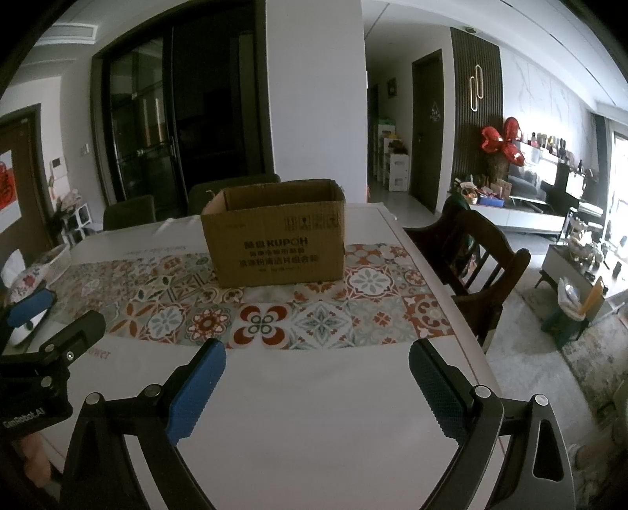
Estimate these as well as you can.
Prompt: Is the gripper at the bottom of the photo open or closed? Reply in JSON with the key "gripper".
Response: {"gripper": "open"}

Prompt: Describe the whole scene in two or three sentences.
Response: A brown cardboard box sits on a pale dining table with a band of patterned tile designs across it, and dark chairs stand around the table. Black gripper jaws reach in from the bottom, with part of another device at the left edge. Behind the table is a home interior with dark doors, red balloons on the right and a cluttered living area.

Prompt: From the camera's point of view, is the spot at pixel (278, 157) or the open brown cardboard box located at (277, 239) farther away?
Response: spot at pixel (278, 157)

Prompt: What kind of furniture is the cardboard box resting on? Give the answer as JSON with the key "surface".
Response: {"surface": "table"}

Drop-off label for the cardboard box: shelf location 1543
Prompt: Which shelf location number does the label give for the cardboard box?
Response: The label gives shelf location 1543.

